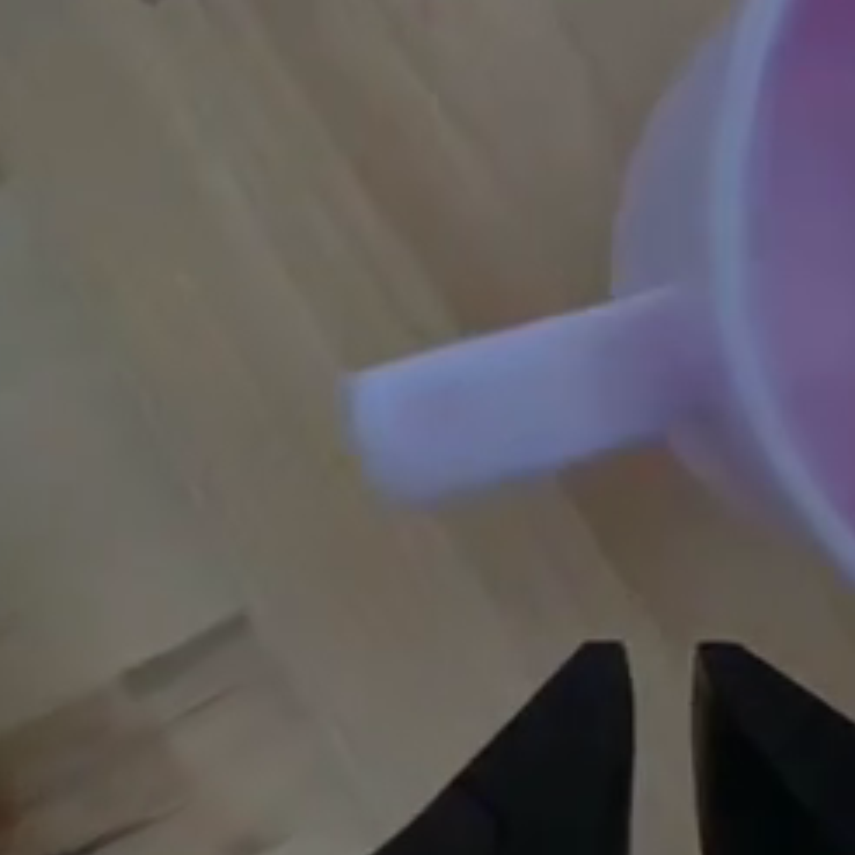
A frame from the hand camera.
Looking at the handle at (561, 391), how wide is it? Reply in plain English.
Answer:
The handle at (561, 391): about 1.3 centimetres.
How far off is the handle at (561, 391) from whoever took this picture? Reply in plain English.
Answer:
10.2 centimetres.
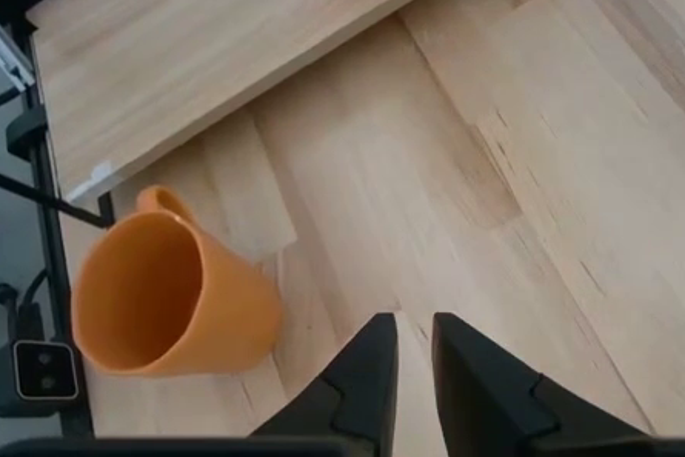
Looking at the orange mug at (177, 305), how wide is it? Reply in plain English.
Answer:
The orange mug at (177, 305): about 10.9 centimetres.
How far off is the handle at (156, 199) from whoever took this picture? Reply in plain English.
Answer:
29.2 centimetres.
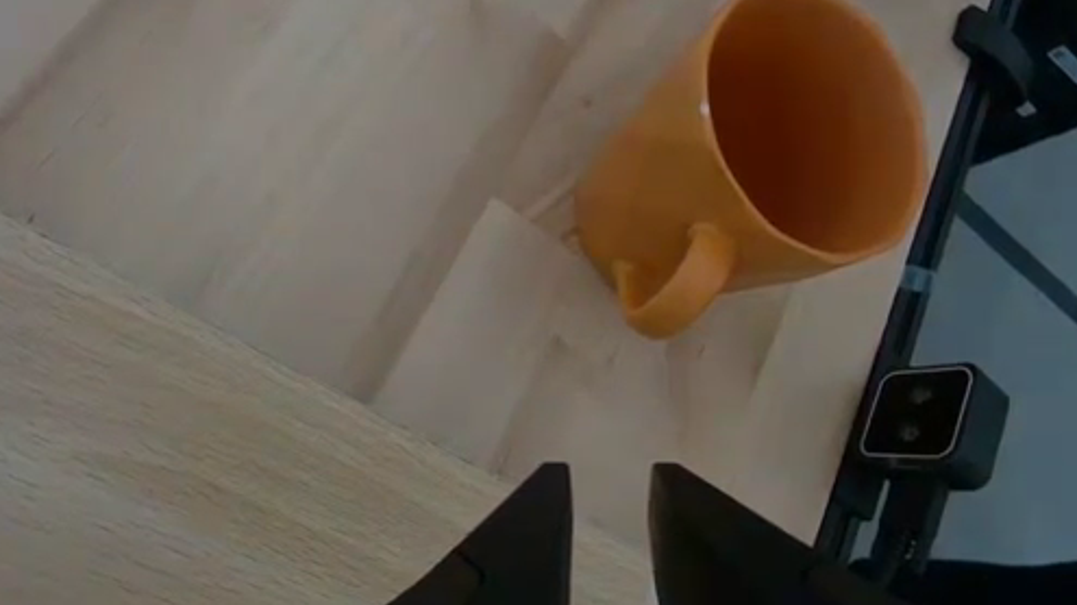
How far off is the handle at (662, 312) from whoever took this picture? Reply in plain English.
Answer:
21.2 centimetres.
